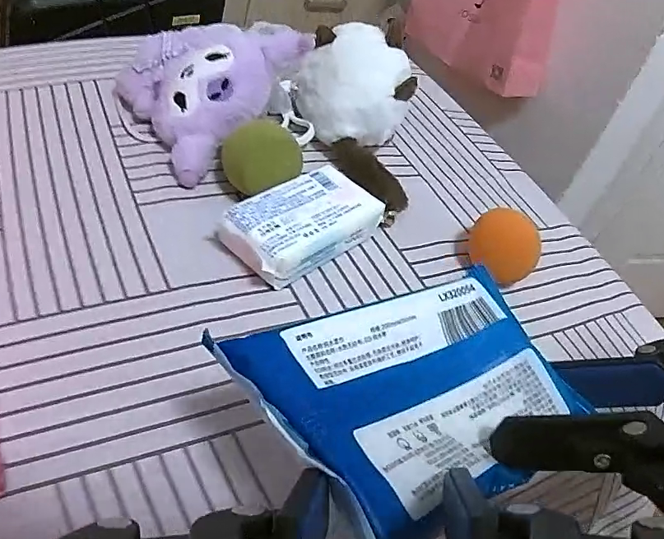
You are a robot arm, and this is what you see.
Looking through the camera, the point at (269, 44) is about 0.34 m away.
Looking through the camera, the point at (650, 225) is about 1.12 m away.
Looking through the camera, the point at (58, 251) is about 0.27 m away.
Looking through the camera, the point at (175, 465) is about 0.21 m away.
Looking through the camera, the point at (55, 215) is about 0.29 m away.
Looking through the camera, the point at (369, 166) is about 0.36 m away.
